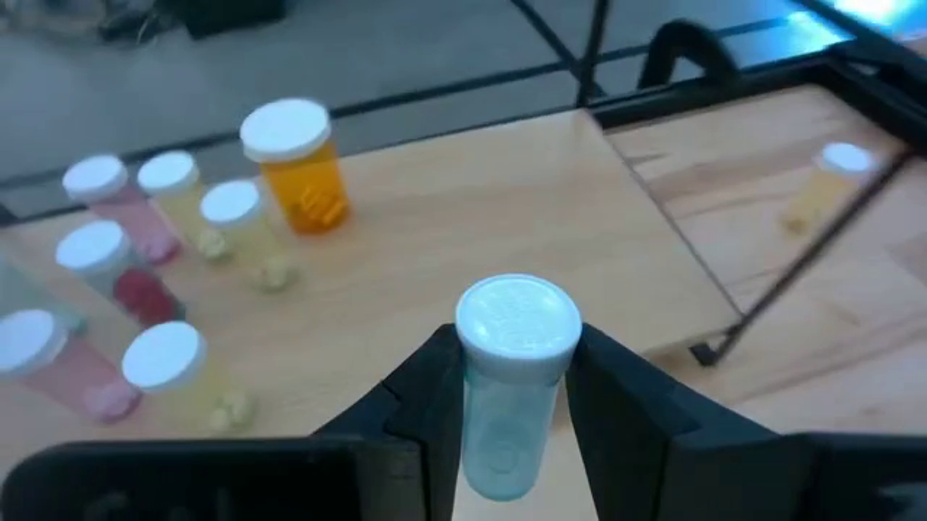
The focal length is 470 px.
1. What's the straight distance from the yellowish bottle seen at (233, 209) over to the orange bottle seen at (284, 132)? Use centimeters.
They're about 5.3 centimeters apart.
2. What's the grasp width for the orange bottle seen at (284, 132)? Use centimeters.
The orange bottle seen at (284, 132): about 4.0 centimeters.
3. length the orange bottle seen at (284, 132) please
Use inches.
I'd put the orange bottle seen at (284, 132) at 3.0 inches.
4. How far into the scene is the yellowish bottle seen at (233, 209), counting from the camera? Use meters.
I'd say 0.215 meters.
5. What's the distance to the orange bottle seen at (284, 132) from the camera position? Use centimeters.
24.2 centimeters.
